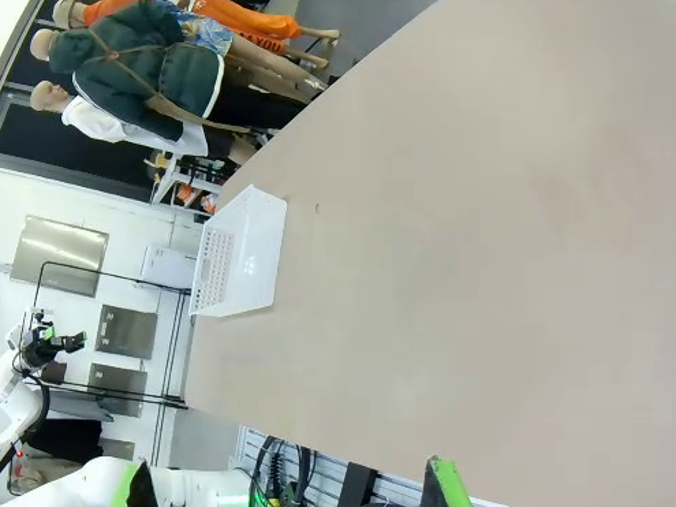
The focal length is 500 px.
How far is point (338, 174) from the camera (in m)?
0.713
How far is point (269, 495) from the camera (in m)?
0.983
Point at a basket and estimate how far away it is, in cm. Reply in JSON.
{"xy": [243, 256], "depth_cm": 101.2}
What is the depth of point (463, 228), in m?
0.459
